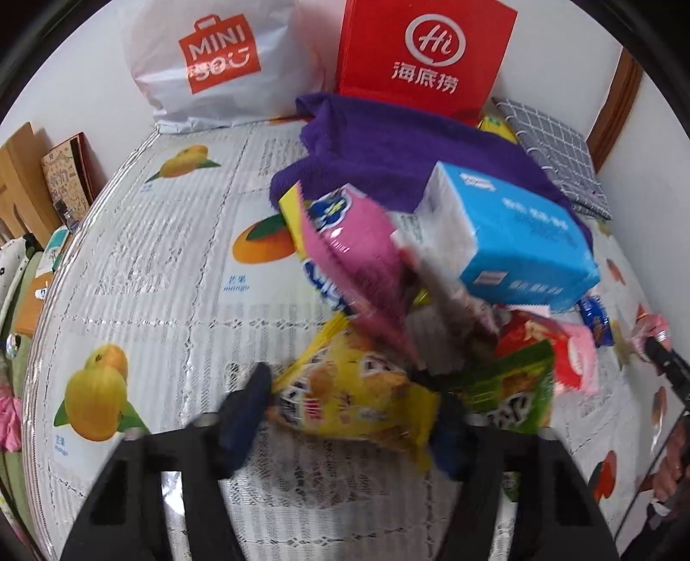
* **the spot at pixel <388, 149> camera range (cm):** 27
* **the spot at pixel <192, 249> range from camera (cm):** 17
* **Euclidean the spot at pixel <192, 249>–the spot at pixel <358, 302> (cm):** 14
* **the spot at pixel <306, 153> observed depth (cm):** 24
